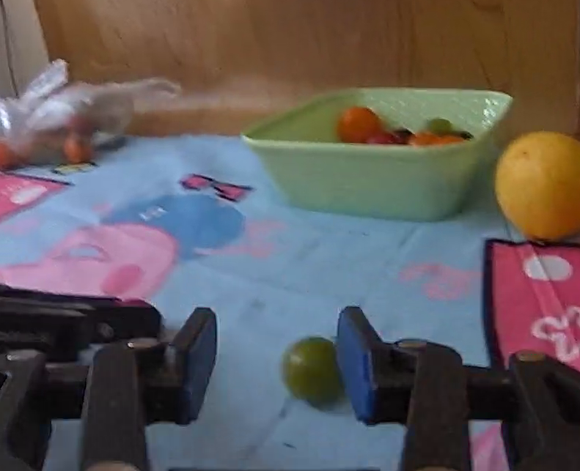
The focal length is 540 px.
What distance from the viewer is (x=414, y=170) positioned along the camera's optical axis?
31.3 cm

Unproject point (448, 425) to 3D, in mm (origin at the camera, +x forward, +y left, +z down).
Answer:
(70, -22, 26)

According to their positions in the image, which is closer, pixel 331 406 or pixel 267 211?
pixel 331 406

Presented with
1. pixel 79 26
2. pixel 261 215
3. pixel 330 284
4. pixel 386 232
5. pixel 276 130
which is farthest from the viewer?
pixel 79 26

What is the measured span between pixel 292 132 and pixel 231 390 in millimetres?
259

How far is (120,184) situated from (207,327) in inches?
15.69

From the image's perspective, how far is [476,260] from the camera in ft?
0.937

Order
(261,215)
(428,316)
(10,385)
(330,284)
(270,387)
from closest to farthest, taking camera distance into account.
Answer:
(10,385), (270,387), (428,316), (330,284), (261,215)

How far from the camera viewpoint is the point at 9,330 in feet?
0.557

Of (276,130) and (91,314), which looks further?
(276,130)

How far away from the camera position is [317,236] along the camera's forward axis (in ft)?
1.124

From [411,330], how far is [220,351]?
89mm

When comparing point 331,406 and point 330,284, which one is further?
point 330,284

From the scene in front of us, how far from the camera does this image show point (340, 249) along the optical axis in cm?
32.2

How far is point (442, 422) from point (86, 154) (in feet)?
1.926

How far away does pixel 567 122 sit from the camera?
440mm

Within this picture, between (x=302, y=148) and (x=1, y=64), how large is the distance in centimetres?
74.3

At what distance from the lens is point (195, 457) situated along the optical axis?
7.73 inches

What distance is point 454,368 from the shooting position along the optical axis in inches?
3.43

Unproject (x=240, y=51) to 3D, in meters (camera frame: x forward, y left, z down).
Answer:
(0.590, 0.055, -0.207)

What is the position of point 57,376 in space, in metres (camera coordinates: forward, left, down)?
(0.084, 0.039, 0.024)

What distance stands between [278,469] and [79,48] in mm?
720

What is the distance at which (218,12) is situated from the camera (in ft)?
1.890
